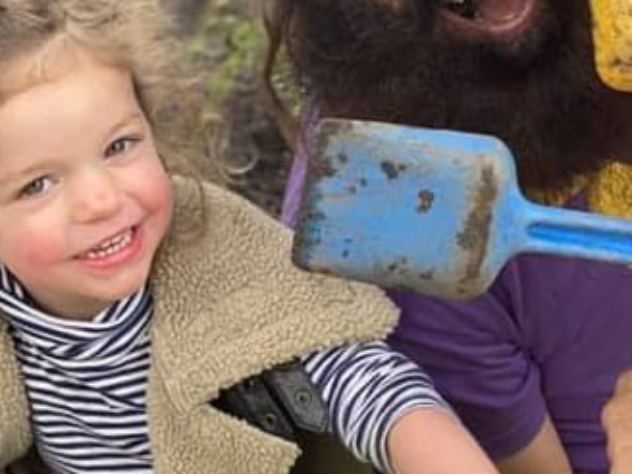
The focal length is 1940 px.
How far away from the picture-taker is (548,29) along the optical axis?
6.29 ft

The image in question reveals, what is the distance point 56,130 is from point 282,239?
28 cm

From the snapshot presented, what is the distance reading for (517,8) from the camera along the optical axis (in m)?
1.93

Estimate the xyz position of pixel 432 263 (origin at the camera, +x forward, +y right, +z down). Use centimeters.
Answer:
(157, 9, 2)

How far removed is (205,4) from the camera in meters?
3.40

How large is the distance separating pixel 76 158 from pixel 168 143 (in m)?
0.20

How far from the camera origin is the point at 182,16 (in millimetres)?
3367

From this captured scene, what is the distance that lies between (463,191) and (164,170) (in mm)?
539

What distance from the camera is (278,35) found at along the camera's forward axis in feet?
7.24

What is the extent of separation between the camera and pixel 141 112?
1993 millimetres

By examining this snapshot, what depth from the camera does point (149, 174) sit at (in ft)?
6.38

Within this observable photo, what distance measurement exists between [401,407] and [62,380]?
40 centimetres

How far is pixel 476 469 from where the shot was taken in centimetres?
184

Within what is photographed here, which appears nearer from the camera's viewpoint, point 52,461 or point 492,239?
point 492,239

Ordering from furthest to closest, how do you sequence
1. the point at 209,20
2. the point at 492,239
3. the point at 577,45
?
the point at 209,20 → the point at 577,45 → the point at 492,239

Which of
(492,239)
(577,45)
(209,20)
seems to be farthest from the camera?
(209,20)

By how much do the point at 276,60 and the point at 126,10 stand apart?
430 millimetres

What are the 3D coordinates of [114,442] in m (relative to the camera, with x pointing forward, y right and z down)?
(2.07, -0.21, 0.22)

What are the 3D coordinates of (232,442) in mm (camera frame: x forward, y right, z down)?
(1979, -85, 208)

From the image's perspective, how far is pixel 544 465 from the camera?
2.09 meters

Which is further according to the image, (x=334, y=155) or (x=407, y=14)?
(x=407, y=14)

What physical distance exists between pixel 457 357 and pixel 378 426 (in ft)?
0.65

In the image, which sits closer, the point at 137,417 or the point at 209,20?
the point at 137,417
